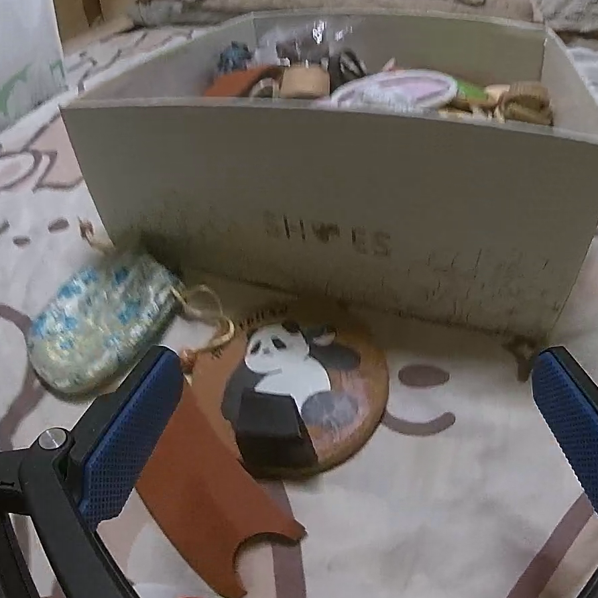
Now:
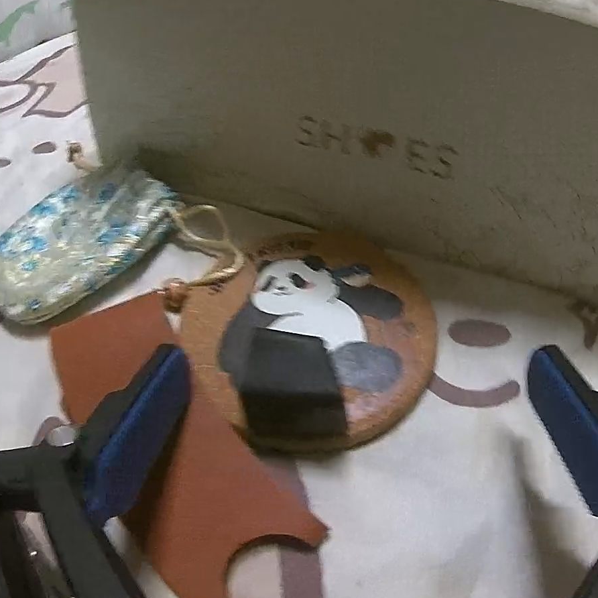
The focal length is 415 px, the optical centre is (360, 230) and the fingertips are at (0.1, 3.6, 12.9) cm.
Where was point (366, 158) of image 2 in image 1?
[320, 243]
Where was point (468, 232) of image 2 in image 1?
[412, 293]
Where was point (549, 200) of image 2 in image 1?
[475, 267]
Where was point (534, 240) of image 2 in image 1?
[468, 296]
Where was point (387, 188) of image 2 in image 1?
[341, 264]
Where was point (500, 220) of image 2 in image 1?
[436, 284]
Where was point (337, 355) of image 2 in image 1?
[309, 402]
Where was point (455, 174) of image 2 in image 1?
[391, 253]
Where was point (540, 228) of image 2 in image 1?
[471, 287]
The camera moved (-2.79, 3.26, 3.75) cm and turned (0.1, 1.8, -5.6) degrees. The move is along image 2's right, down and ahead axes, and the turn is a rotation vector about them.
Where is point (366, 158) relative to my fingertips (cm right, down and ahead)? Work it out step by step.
Match in image 1: (320, 243)
Lens distortion: small
Without the rotation = (320, 243) rotated by (-0.1, -1.8, 5.6) degrees = (306, 239)
Parallax in y = 239 − 158 = 81 px
Pixels from centre = 239 − 230 = 9 px
Depth = (focal length × move down − pixels from centre × move ahead) / parallax = (415 × 3.26 − 9 × 3.75) / 81 = (1352.9 − 33.75) / 81 = 1319.15 / 81 = 16.3 cm
Right of the camera = (x − centre x) × depth / focal length = (366 − 360) × 16.3 / 415 = 0.2 cm
Down from the camera = (y − centre y) × depth / focal length = (158 − 230) × 16.3 / 415 = -2.8 cm
Offset = (right, down, depth) − fingertips = (0.2, -2.8, 16.3) − (0.1, 3.6, 12.9) = (0.1, -6.4, 3.4) cm
Between the fingers? no
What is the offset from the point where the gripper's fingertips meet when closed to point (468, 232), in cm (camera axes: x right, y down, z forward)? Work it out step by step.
Match in image 1: (412, 293)
Lens distortion: small
Without the rotation = (412, 293) rotated by (-0.1, -1.8, 5.6) degrees = (392, 298)
Parallax in x = 392 − 468 = -76 px
Pixels from centre = 392 − 360 = 32 px
Depth = (focal length × move right − pixels from centre × move ahead) / parallax = (415 × (-2.79) − 32 × 3.75) / (-76) = (-1157.85 − 120) / (-76) = -1277.85 / (-76) = 16.8 cm
Right of the camera = (x − centre x) × depth / focal length = (468 − 360) × 16.8 / 415 = 4.4 cm
Down from the camera = (y − centre y) × depth / focal length = (232 − 230) × 16.8 / 415 = 0.1 cm
Offset = (right, down, depth) − fingertips = (4.4, 0.1, 16.8) − (0.1, 3.6, 12.9) = (4.3, -3.5, 3.9) cm
Between the fingers? no
